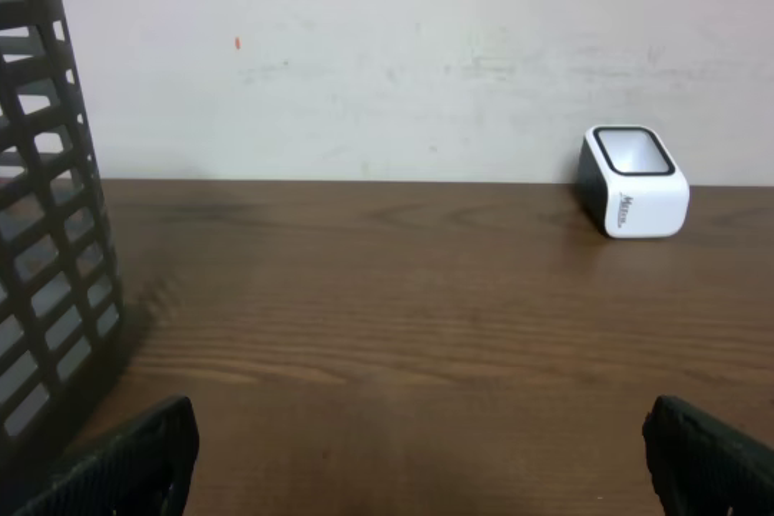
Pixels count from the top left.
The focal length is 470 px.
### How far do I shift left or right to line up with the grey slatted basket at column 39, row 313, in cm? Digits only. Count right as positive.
-19

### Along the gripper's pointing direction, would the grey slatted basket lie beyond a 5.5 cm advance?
Yes

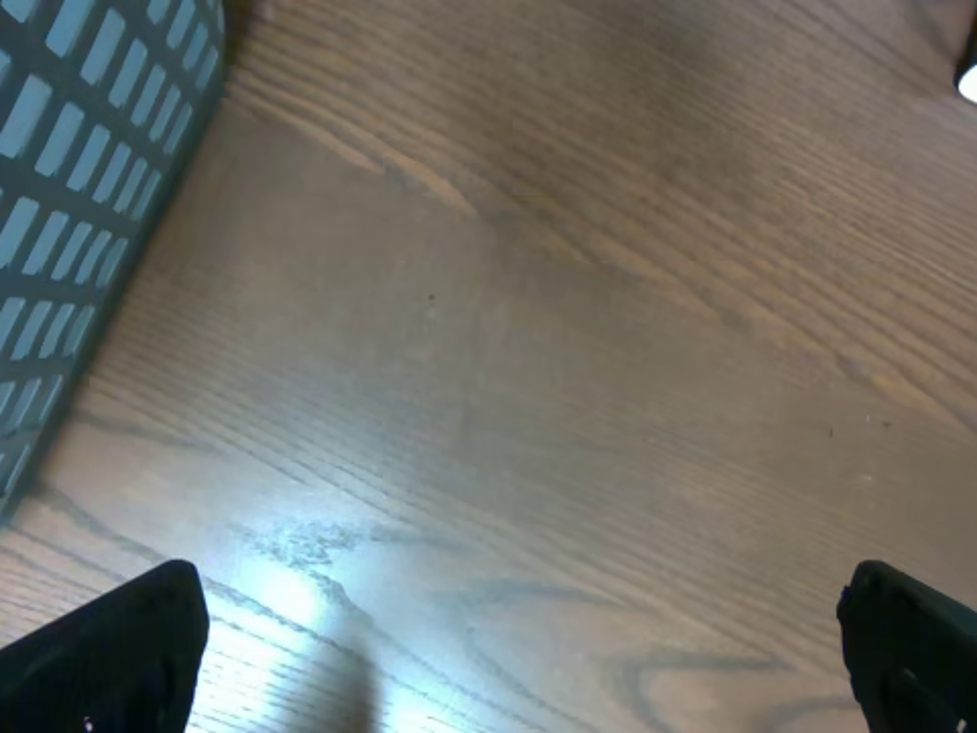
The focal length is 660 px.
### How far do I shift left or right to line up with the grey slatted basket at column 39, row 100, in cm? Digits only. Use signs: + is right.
-16

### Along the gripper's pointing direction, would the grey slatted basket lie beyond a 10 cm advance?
Yes

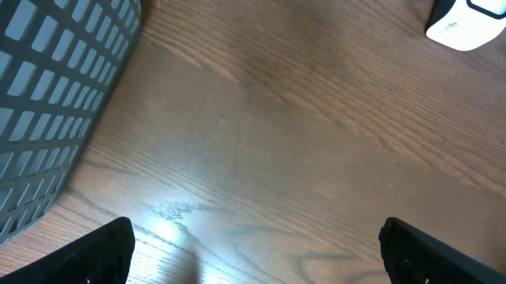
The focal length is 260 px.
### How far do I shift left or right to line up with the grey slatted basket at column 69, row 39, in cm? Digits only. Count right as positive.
-16

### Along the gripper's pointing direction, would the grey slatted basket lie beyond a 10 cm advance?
Yes

